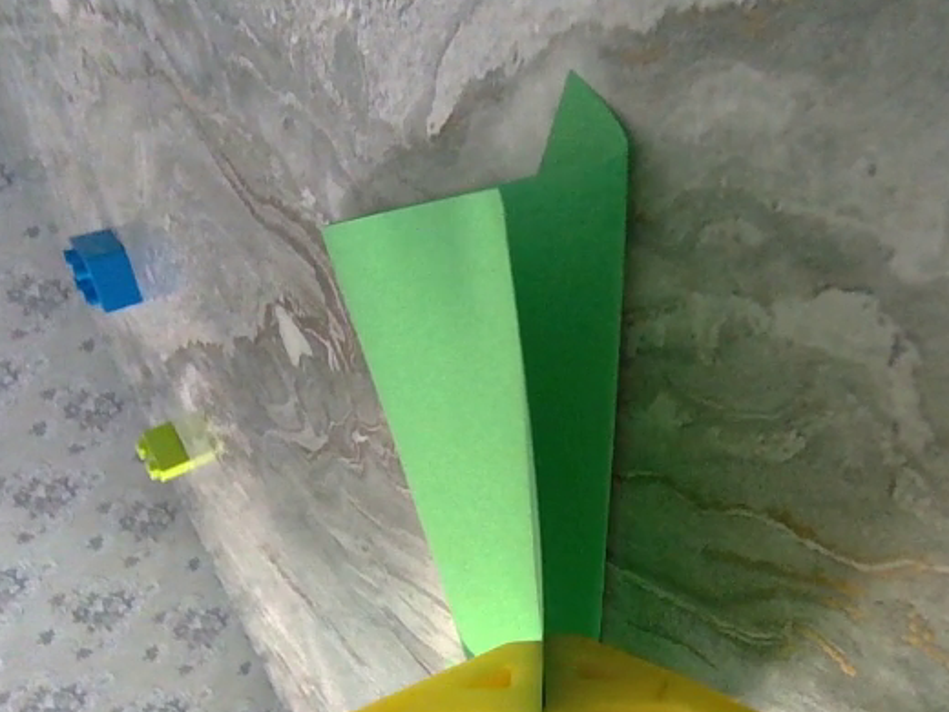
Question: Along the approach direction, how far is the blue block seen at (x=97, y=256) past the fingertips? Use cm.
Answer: That'd be 28.5 cm.

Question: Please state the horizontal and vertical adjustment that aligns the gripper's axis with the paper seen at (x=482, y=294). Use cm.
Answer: Shift 0.9 cm left and 4.1 cm up.

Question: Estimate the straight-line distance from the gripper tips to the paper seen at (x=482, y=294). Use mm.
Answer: 54 mm in a straight line.

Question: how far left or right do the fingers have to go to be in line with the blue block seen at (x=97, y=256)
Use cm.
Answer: 22.0 cm left, more or less.

